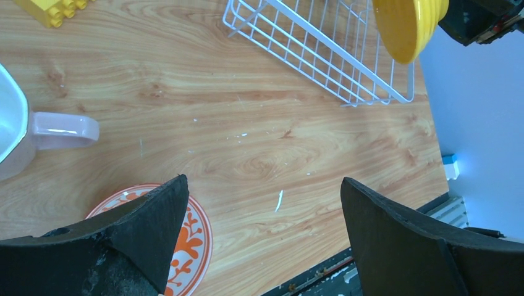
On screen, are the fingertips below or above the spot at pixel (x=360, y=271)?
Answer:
above
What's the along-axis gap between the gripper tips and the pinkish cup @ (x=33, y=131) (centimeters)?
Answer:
3.1 centimeters
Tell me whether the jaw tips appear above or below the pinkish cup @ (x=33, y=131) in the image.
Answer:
below
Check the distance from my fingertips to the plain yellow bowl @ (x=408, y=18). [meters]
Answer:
0.253 meters
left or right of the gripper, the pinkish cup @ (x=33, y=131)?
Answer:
left
